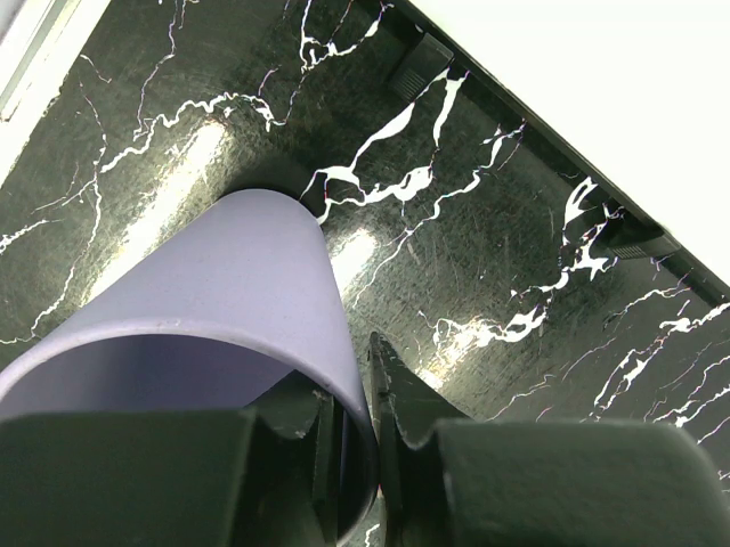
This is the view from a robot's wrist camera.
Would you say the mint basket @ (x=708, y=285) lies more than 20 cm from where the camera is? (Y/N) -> This image doesn't seem to have a mint basket in it.
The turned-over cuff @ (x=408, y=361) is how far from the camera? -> I can't spot any turned-over cuff.
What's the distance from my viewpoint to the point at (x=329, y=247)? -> 21.9 cm
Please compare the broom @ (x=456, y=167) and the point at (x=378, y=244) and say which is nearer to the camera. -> This image doesn't seem to have a broom in it.
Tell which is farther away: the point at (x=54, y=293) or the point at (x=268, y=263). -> The point at (x=54, y=293)
